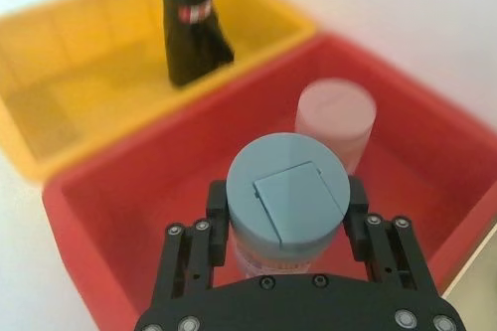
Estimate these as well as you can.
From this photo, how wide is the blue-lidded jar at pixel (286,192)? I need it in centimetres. 4.8 cm
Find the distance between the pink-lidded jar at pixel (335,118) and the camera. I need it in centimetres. 23.9 cm
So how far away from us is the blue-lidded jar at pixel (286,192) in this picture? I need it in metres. 0.155 m
